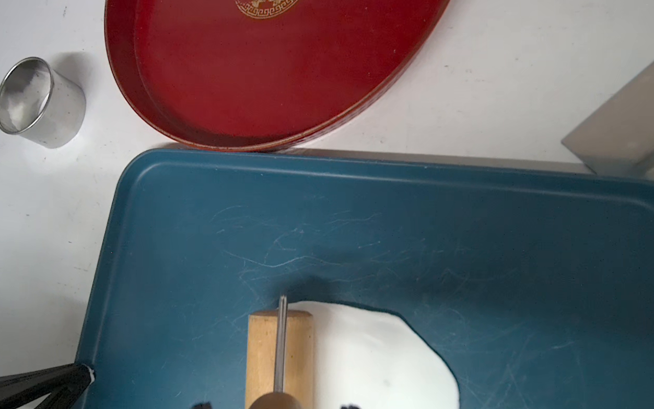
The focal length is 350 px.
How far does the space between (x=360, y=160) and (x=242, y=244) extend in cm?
9.9

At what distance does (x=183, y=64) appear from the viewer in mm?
303

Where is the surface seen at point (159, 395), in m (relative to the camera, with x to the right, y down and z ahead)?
(-0.121, 0.128, 0.239)

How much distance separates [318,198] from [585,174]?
0.501ft

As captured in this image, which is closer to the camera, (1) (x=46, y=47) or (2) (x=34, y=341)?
(2) (x=34, y=341)

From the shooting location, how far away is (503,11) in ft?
0.807

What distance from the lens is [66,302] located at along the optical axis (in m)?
0.282

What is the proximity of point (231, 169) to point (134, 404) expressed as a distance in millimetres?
177

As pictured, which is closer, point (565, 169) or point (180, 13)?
point (565, 169)

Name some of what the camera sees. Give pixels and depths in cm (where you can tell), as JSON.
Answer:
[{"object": "metal ring cutter", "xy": [41, 102]}, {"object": "wooden roller", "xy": [280, 355], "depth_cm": 16.5}, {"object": "blue tray", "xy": [562, 296], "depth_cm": 19.8}, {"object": "dough", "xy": [393, 393], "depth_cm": 20.2}]

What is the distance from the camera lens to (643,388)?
180 mm

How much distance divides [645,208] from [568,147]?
48mm

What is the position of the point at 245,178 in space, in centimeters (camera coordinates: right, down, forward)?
(-6.1, -1.8, 25.9)

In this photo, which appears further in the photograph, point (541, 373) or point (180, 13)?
point (180, 13)

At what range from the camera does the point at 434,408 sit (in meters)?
0.196

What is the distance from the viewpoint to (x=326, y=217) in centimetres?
23.9

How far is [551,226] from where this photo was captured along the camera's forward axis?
0.678 feet

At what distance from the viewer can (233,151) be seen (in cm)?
25.0
